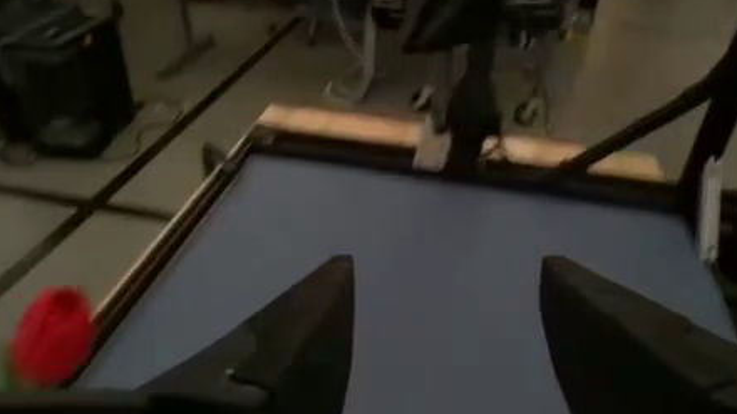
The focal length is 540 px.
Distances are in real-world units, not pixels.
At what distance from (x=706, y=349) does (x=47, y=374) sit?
0.931ft

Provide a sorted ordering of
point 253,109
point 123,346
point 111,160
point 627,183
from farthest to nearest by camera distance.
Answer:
1. point 253,109
2. point 111,160
3. point 627,183
4. point 123,346

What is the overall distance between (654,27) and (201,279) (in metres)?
4.65

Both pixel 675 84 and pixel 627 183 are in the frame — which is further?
pixel 675 84

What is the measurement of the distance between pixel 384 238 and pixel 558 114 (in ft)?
8.09

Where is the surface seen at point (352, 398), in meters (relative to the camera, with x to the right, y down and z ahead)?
(-0.015, 0.196, 0.566)

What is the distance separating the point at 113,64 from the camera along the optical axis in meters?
2.58

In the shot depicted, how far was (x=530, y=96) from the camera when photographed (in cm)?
311.4

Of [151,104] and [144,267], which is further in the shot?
[151,104]

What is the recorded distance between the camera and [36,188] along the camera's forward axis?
233.7cm

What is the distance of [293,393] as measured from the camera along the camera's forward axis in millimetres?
68

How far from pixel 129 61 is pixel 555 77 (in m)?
2.69

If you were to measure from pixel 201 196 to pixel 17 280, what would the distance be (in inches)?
56.38

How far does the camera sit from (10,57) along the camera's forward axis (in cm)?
228.9

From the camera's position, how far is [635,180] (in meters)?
0.90

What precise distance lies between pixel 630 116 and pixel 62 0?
3000mm

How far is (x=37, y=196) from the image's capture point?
229.3 centimetres

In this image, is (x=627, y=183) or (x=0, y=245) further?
(x=0, y=245)

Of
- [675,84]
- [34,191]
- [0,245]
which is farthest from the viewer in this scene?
[675,84]

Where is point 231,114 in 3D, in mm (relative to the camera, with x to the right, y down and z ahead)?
(-721, -492, 2920)

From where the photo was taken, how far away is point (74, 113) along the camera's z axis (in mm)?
2465

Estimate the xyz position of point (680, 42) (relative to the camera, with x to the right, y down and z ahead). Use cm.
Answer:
(240.3, -126.2, 396.6)

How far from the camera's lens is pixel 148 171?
246.0cm
